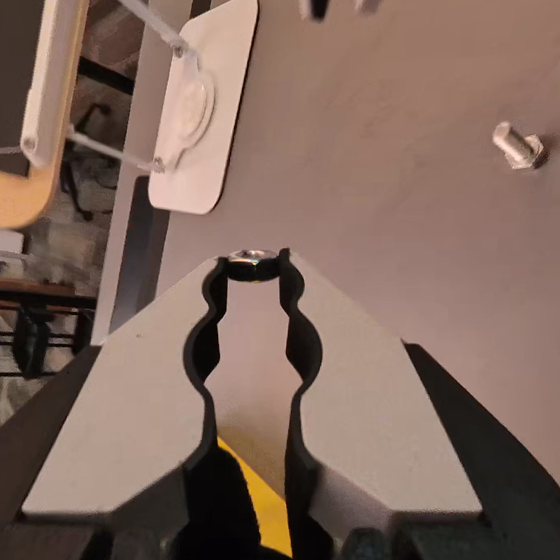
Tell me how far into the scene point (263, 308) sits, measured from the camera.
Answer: ~39.4cm.
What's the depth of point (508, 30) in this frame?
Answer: ~27.2cm.
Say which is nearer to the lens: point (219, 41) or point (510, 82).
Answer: Point (510, 82).
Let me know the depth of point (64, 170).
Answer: ~266.2cm.
